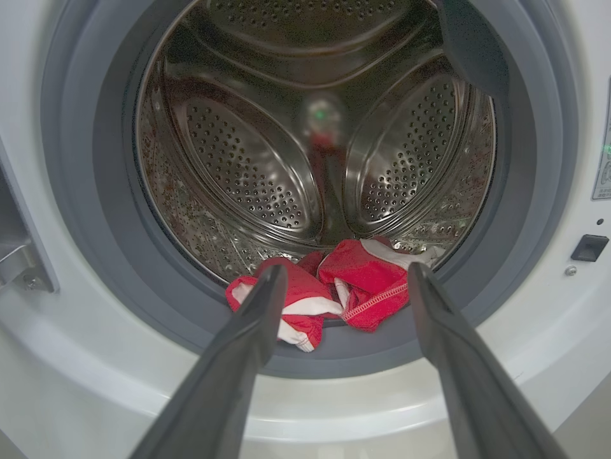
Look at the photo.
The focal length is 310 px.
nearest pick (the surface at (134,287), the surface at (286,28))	the surface at (134,287)
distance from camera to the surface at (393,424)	30 cm
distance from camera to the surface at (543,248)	21 cm
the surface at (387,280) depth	31 cm
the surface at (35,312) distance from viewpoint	25 cm
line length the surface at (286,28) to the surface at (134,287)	40 cm
